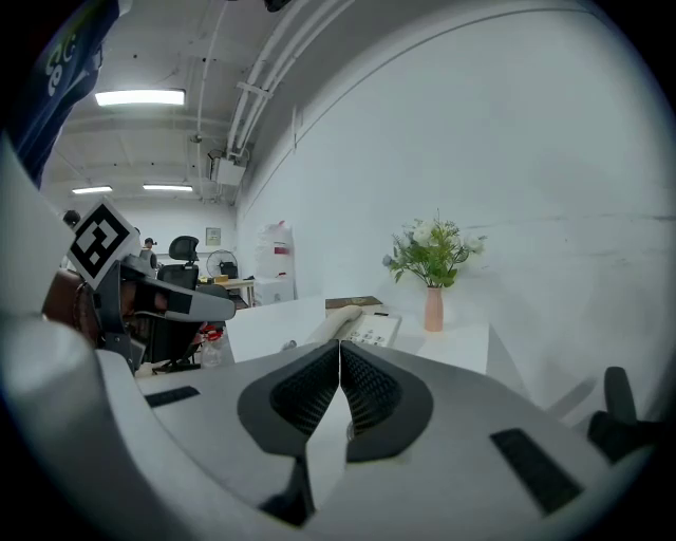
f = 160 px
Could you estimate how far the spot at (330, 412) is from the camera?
7.3 inches from the camera.

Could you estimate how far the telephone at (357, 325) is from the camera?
14.8 inches from the camera.

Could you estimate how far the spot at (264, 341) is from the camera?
16.0 inches from the camera.

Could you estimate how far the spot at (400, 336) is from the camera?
16.0 inches from the camera.

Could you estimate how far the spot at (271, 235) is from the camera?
51.8 inches from the camera.

